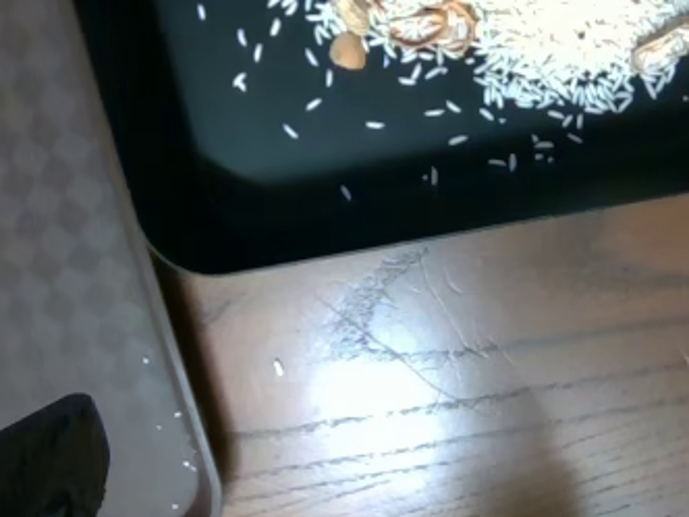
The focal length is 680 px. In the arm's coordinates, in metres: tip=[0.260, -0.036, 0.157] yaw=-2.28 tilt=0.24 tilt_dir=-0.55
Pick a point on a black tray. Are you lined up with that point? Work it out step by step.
Black tray: pixel (243, 208)
Going straight down, the gripper lands at: (441, 226)
Offset right in the picture ≈ -0.077 m
Offset up in the picture ≈ 0.000 m
Picture right, in the arm's axes = (cos(yaw), sin(yaw)) = (cos(-2.28), sin(-2.28)) = (-0.651, -0.759)
Picture up, in the arm's axes = (-sin(yaw), cos(yaw)) = (0.759, -0.651)
Move = offset right × picture right + offset up × picture up = -0.077 × (-0.651, -0.759) + 0.000 × (0.759, -0.651) = (0.050, 0.058) m
Goal = tip + move = (0.260, -0.036) + (0.050, 0.058) = (0.310, 0.022) m
Distance to move = √(0.050² + 0.058²) = 0.077 m
Lined up (within 0.02 m)? 0.077 ≥ 0.02, so no
